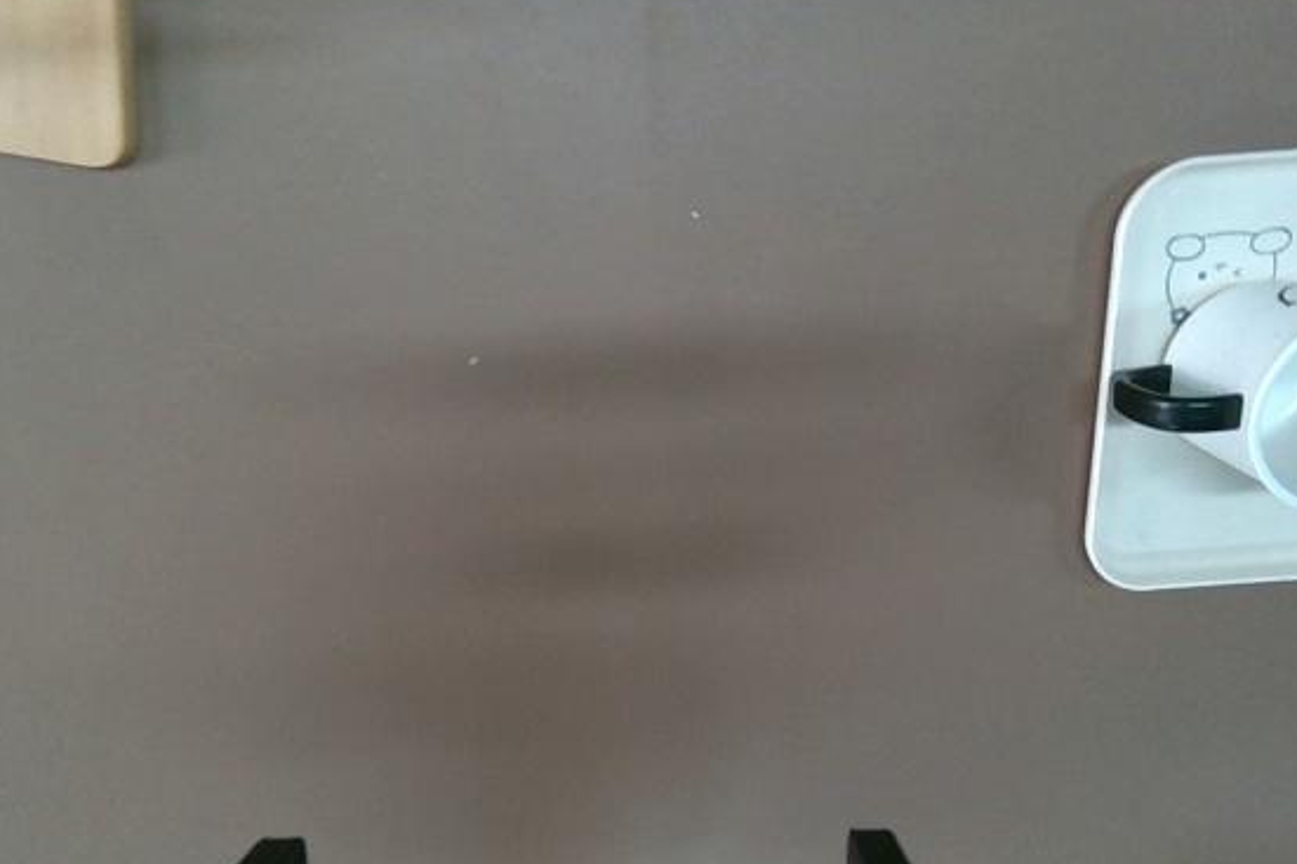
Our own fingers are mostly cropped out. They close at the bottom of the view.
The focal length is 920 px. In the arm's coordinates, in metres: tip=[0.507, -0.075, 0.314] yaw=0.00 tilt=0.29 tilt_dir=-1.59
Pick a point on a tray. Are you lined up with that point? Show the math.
Tray: at (1211, 224)
Where the gripper would land: (621, 398)
Error right in the picture ≈ 0.282 m
Error up in the picture ≈ 0.080 m
Picture right, in the arm's axes = (cos(yaw), sin(yaw)) = (cos(0.00), sin(0.00)) = (1.000, 0.000)
Picture up, in the arm's axes = (-sin(yaw), cos(yaw)) = (0.000, 1.000)
Move = error right * picture right + error up * picture up = 0.282 * (1.000, 0.000) + 0.080 * (0.000, 1.000) = (0.282, 0.080) m
Target = tip + move = (0.507, -0.075) + (0.282, 0.080) = (0.789, 0.005) m
Distance to move = sqrt(0.282^2 + 0.080^2) = 0.293 m
Lined up (within 0.02 m)? 0.293 >= 0.02, so no
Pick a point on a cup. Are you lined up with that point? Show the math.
Cup: at (1274, 366)
Where the gripper would land: (621, 398)
Error right in the picture ≈ 0.270 m
Error up in the picture ≈ 0.031 m
Picture right, in the arm's axes = (cos(yaw), sin(yaw)) = (cos(0.00), sin(0.00)) = (1.000, 0.000)
Picture up, in the arm's axes = (-sin(yaw), cos(yaw)) = (0.000, 1.000)
Move = error right * picture right + error up * picture up = 0.270 * (1.000, 0.000) + 0.031 * (0.000, 1.000) = (0.270, 0.031) m
Target = tip + move = (0.507, -0.075) + (0.270, 0.031) = (0.777, -0.044) m
Distance to move = sqrt(0.270^2 + 0.031^2) = 0.272 m
Lined up (within 0.02 m)? 0.272 >= 0.02, so no
